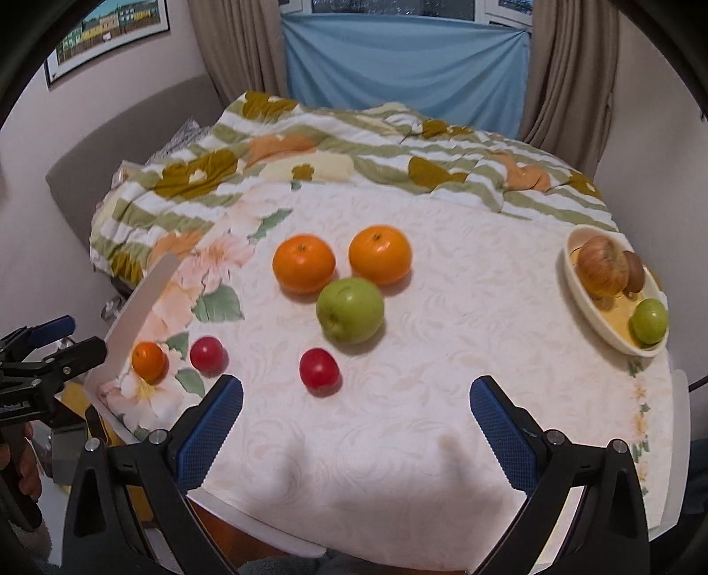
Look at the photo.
Input: If the camera's axes are x right, y down, z forward, what are the coordinates of the green apple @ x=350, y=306 relative to the camera, in inches?
Output: -0.1, 0.1, 7.8
